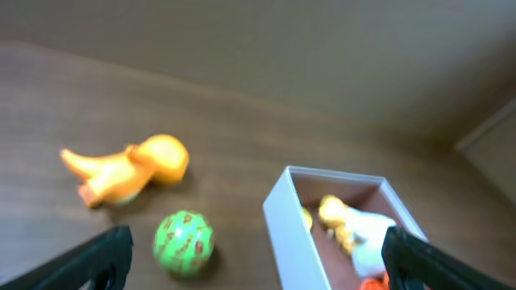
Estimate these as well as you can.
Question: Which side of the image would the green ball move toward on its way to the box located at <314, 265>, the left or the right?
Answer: Right.

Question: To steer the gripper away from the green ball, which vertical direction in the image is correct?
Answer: Up.

